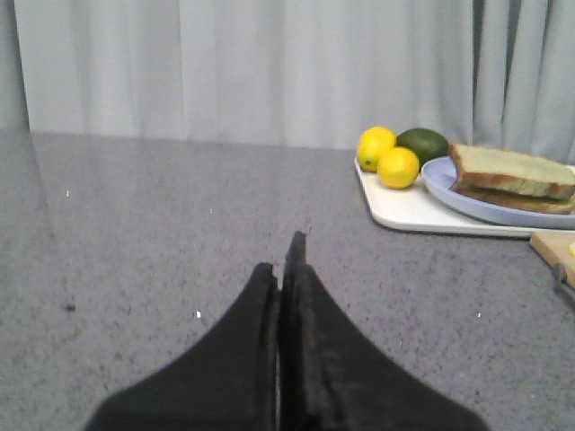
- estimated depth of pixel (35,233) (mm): 460
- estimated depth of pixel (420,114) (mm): 801
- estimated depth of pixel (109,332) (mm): 325
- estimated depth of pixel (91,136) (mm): 814
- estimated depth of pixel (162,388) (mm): 62
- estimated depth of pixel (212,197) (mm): 568
